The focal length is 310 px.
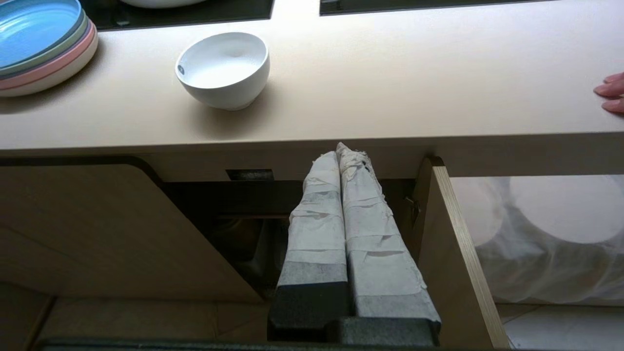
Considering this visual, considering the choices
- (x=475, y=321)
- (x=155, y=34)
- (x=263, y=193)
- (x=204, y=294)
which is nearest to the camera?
(x=475, y=321)

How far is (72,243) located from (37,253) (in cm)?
15.9

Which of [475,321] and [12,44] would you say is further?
[12,44]

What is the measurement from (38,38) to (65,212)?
0.921 ft

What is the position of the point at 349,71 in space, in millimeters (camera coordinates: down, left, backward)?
(-143, -46, -419)

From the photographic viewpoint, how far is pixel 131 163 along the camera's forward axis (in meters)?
0.405

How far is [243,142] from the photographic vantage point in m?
0.366

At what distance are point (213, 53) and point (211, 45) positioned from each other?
0.011 m

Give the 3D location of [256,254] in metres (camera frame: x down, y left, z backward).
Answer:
(0.227, 0.175, -0.927)

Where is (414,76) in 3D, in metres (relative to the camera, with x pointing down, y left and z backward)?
(-0.131, -0.128, -0.404)

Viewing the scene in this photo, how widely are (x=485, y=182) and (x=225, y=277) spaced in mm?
706

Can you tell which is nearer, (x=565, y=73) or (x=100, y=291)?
(x=565, y=73)

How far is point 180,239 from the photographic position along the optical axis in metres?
0.606

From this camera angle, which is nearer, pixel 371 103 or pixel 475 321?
pixel 475 321

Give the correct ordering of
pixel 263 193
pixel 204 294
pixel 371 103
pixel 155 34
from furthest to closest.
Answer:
1. pixel 204 294
2. pixel 263 193
3. pixel 155 34
4. pixel 371 103

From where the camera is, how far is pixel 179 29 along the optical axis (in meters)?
0.510

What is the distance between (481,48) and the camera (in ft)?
1.382

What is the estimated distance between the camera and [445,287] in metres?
0.369

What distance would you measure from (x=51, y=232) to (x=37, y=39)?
36.2 cm

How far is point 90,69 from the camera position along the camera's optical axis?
47.1 centimetres

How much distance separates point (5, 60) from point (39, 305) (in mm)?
1095

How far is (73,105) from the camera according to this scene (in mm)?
427

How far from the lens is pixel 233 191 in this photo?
798 mm
